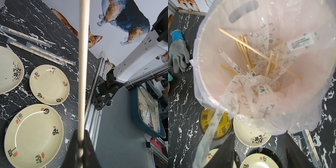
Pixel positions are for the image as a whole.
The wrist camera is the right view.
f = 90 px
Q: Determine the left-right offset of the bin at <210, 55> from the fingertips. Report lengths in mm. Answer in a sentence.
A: Measured left/right from the fingertips, the bin at <210, 55> sits 88mm to the left.
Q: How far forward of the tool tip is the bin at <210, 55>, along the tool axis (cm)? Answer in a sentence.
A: In the gripper's forward direction, the gap from the tips to the bin at <210, 55> measures 10.0cm.
